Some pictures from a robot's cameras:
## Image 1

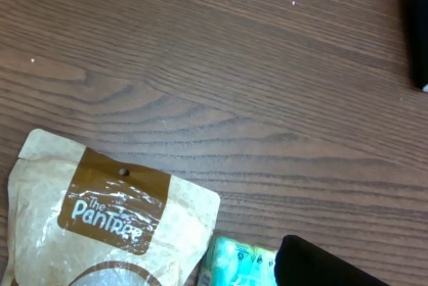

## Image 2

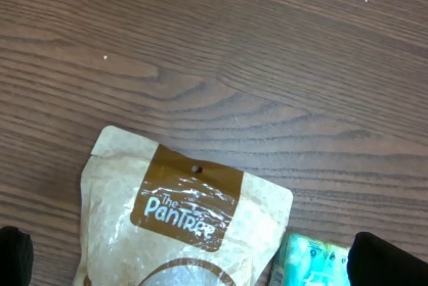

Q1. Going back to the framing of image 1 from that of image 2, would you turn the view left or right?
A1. Right.

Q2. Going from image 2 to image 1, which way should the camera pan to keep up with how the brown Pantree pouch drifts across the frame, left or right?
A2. Left.

